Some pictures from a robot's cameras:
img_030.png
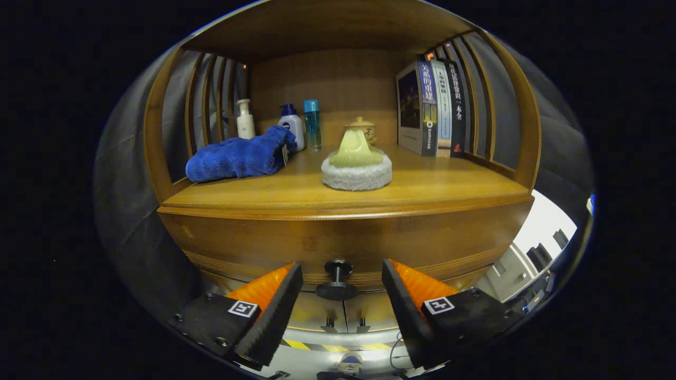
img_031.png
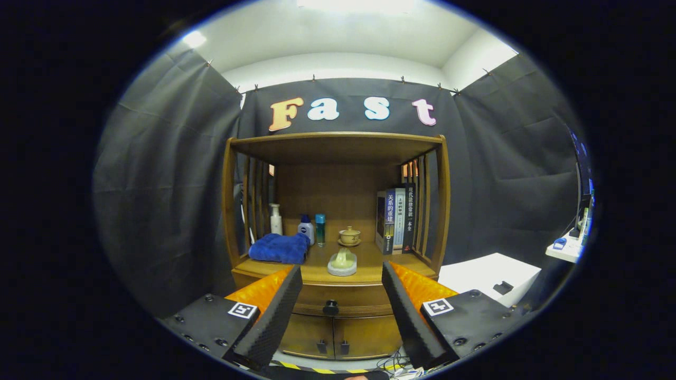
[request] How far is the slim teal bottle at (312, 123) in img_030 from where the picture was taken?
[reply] 36.9 cm
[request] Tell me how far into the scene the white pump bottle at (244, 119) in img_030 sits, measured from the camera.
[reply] 34.3 cm
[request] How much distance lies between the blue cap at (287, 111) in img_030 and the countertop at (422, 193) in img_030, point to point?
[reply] 37.3 cm
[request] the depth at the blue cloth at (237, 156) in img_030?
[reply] 20.1 cm
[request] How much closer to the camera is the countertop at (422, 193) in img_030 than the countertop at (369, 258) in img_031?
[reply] 36.4 cm
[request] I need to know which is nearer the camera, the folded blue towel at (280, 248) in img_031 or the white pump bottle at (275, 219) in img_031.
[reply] the folded blue towel
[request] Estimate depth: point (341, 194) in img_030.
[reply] 16.3 cm
